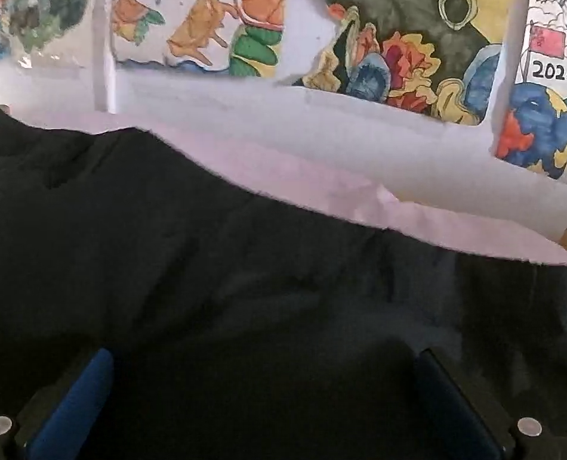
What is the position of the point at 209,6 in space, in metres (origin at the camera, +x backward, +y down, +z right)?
(-0.409, -0.293, -0.094)

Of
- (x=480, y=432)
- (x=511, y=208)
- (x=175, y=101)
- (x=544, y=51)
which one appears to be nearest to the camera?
(x=480, y=432)

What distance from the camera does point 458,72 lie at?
1.220ft

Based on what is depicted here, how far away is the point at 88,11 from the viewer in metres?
0.448

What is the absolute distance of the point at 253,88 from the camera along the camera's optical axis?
453 mm

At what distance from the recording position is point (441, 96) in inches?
15.45

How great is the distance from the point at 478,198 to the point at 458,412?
0.416 m

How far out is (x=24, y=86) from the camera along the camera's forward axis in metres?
0.550

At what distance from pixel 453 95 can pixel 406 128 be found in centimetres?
7.5

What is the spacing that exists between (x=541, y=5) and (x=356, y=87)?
26.9cm

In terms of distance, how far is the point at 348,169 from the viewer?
46.6 cm

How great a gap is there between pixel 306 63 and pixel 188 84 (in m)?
0.167

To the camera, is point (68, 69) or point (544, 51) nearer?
point (544, 51)

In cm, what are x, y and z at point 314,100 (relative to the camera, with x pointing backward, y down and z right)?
(-44.2, -16.3, 4.0)

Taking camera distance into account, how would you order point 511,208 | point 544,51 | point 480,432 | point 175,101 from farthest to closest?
point 175,101, point 511,208, point 544,51, point 480,432

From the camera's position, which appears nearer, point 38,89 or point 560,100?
point 560,100

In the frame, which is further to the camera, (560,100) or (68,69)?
(68,69)

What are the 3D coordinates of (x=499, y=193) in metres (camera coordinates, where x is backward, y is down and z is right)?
(-0.417, -0.049, 0.280)

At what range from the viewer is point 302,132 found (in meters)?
0.463

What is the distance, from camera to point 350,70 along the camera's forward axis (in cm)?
41.3

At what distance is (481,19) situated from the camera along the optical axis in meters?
0.330

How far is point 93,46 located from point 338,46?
15.04 inches

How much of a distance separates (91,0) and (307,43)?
35.7 cm
